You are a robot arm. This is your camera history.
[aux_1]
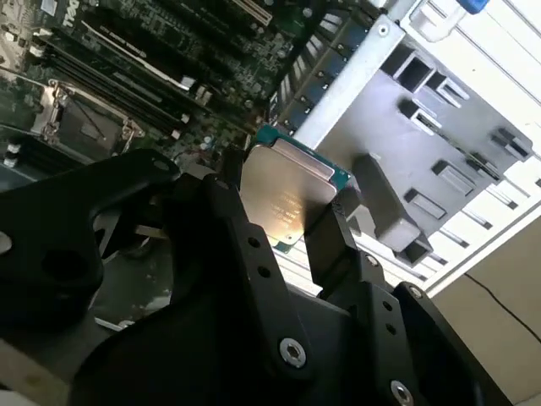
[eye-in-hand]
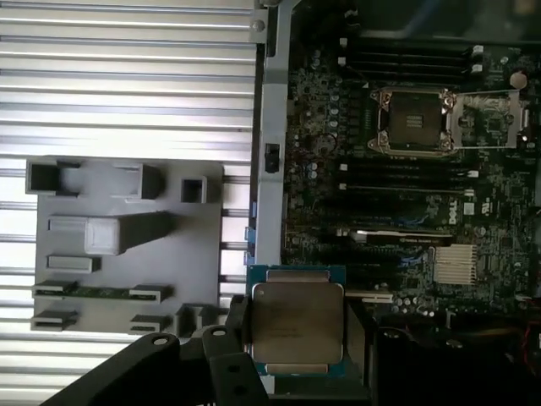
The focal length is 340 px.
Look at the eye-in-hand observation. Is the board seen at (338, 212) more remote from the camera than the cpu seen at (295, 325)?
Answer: Yes.
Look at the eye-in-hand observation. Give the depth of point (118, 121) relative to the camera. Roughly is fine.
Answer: Roughly 40cm.
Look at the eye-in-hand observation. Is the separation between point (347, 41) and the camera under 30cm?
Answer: No.
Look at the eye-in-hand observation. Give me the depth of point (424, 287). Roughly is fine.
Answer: Roughly 38cm.
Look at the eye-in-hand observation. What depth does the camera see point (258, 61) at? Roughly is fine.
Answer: Roughly 38cm.
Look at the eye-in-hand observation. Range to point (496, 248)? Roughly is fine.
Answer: Roughly 38cm.
